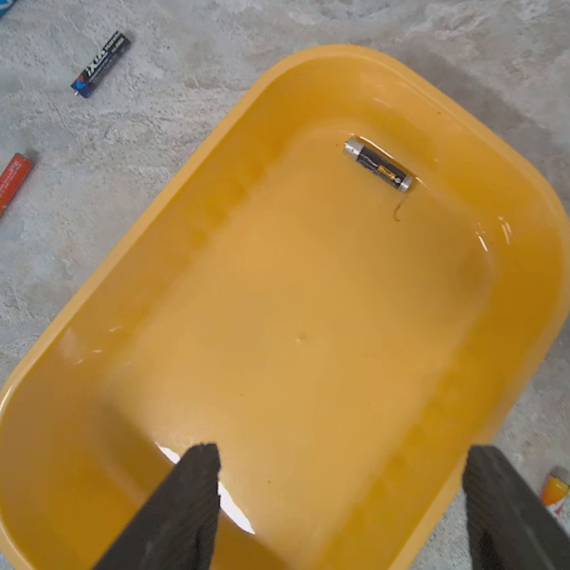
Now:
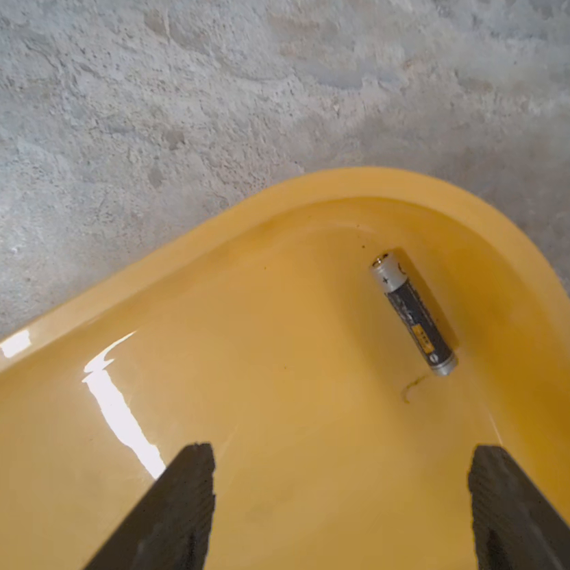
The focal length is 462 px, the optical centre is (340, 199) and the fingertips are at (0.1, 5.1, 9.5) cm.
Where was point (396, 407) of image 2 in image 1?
[392, 226]
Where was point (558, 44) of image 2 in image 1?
[397, 5]
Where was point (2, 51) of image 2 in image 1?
[120, 128]
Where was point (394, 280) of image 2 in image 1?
[357, 147]
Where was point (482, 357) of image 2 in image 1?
[430, 170]
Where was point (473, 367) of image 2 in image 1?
[427, 179]
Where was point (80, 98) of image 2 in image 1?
[164, 134]
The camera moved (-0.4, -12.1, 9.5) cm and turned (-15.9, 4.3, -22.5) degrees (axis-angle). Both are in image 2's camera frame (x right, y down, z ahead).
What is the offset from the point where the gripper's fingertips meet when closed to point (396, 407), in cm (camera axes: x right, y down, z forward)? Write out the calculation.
In image 1: (392, 226)
Lens distortion: small
Corrected for the turn = (392, 226) rotated by (15.9, -4.3, 22.5) degrees = (369, 111)
Disparity in y = 111 − 407 = -296 px
Pixels from centre = 111 − 199 = -88 px
Depth = (focal length × move down − pixels from centre × move ahead) ÷ disparity = (462 × (-12.1) − (-88) × 9.5) ÷ (-296) = (-5590.2 − (-836)) ÷ (-296) = -4754.2 ÷ (-296) = 16.1 cm
Right of the camera ≈ 1.9 cm
Down from the camera ≈ 6.7 cm
From the fingertips = (right, down, depth) − fingertips = (1.9, 6.7, 16.1) − (0.1, 5.1, 9.5) = (1.8, 1.6, 6.6) cm
Between the fingers? no
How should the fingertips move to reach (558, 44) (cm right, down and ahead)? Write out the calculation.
In image 1: (397, 5)
Lens distortion: small, but non-square pixels can throw off triangulation
Depth by eye ≈ 16.4 cm
Right of the camera ≈ 7.7 cm
Down from the camera ≈ -5.2 cm
From the fingertips = (right, down, depth) − fingertips = (7.7, -5.2, 16.4) − (0.1, 5.1, 9.5) = (7.6, -10.3, 6.9) cm
Between the fingers? no
